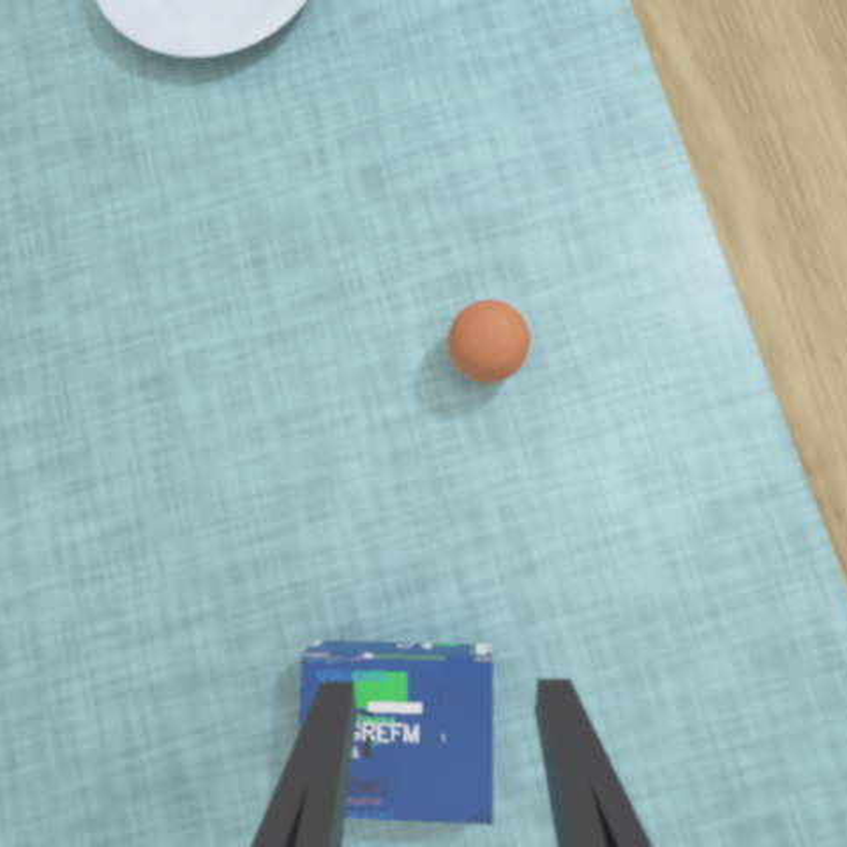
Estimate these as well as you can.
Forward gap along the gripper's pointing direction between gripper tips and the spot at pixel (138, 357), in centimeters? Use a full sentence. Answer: In the gripper's forward direction, the gap from the tips to the spot at pixel (138, 357) measures 27.6 centimeters.
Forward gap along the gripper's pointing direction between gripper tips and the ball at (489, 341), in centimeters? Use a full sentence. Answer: In the gripper's forward direction, the gap from the tips to the ball at (489, 341) measures 22.8 centimeters.
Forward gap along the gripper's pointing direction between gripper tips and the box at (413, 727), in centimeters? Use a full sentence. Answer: In the gripper's forward direction, the gap from the tips to the box at (413, 727) measures 14.1 centimeters.
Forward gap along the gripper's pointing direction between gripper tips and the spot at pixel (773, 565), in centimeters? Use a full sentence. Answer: In the gripper's forward direction, the gap from the tips to the spot at pixel (773, 565) measures 19.6 centimeters.
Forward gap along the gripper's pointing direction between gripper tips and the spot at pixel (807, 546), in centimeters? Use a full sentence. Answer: In the gripper's forward direction, the gap from the tips to the spot at pixel (807, 546) measures 20.0 centimeters.
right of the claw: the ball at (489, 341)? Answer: Yep.
